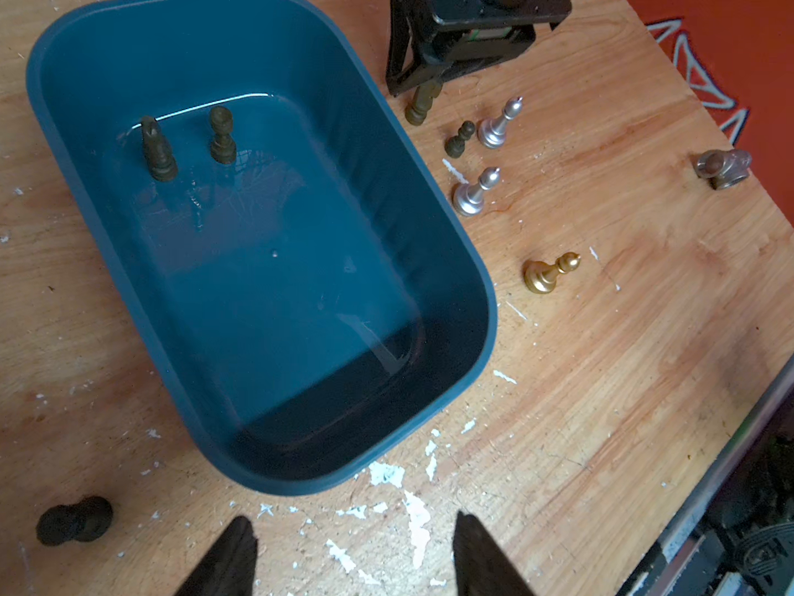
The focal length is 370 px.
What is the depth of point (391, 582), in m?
0.209
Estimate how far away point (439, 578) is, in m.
0.216
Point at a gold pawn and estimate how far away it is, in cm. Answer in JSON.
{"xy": [550, 272], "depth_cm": 27.8}
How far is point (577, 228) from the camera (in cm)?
32.2
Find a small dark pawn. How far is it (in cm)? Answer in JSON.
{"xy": [459, 139], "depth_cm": 29.2}
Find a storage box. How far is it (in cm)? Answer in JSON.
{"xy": [438, 242], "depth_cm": 21.6}
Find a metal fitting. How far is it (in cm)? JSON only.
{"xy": [724, 167], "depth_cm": 38.1}
